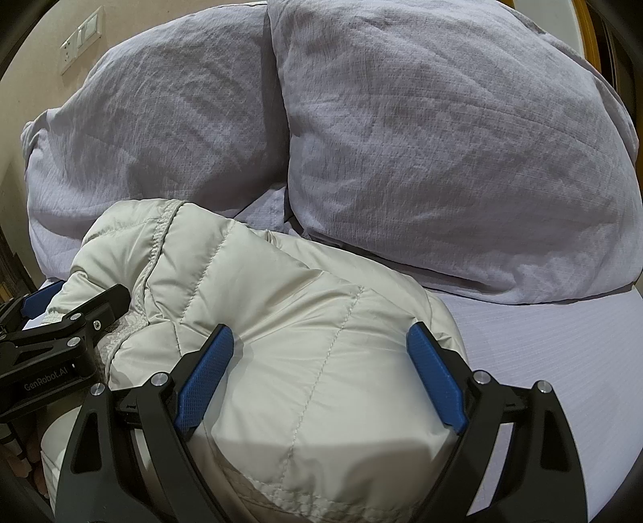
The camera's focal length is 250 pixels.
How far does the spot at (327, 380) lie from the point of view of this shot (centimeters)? 9.0 centimeters.
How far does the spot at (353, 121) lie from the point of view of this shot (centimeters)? 15.5 centimeters.
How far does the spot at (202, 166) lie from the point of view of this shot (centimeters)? 19.7 centimeters.
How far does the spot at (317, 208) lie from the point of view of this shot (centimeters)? 20.6 centimeters.
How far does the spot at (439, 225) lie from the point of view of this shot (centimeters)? 16.8 centimeters.
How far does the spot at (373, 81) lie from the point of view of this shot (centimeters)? 13.4 centimeters.
